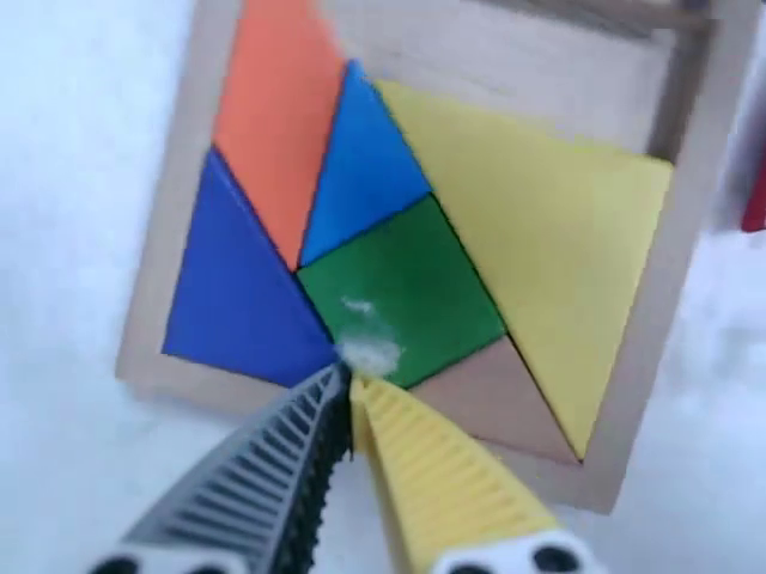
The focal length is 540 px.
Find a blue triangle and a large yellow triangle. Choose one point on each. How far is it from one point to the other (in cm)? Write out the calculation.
Blue triangle: at (371, 179), depth ~ 14.3 cm
Large yellow triangle: at (552, 214), depth ~ 14.1 cm
Difference in the image plane ~ 4.8 cm
Depth difference = 14.3 - 14.1 = 0.2 cm
Total distance = sqrt(difference in the image plane**2 + depth difference**2) = sqrt(4.8**2 + 0.2**2) = 4.8 cm
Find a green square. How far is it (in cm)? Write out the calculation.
Pixel: (402, 286)
Opposite edges: (364, 234), (442, 369)
Span in pixels = sqrt((442 - 364)**2 + (369 - 234)**2) = 156 px
Real span ~ 4.2 cm
Depth = focal length * real span / span in pixels = 540 * 4.2 / 156 = 14.5 cm
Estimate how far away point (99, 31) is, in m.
0.151
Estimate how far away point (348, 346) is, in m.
0.147
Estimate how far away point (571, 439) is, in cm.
14.4
